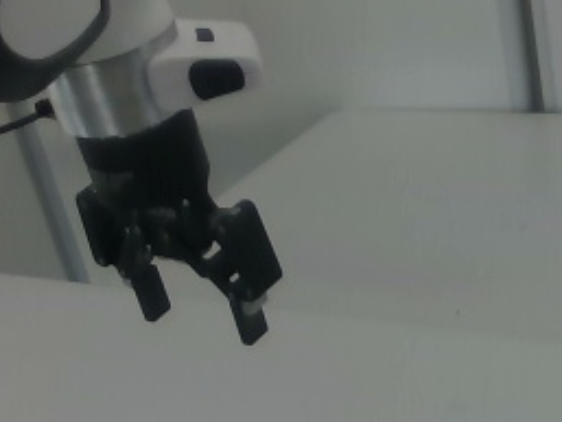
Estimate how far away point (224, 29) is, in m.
0.82
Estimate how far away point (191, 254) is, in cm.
86.2
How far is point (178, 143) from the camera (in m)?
0.82
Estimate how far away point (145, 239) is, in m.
0.89
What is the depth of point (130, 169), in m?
0.82
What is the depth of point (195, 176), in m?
0.84
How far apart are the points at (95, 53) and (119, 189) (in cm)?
9.3
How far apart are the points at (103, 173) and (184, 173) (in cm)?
5.0
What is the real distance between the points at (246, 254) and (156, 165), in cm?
7.8
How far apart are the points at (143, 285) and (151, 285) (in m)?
0.009
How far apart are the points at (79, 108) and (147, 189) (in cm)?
6.5
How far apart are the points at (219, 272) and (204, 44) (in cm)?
14.8
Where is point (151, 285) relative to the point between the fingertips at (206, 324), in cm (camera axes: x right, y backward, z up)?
-4.0, -0.9, 2.8
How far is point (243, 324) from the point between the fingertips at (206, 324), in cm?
5.3
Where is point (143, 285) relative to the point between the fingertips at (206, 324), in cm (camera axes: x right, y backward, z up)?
-4.5, -0.2, 2.8
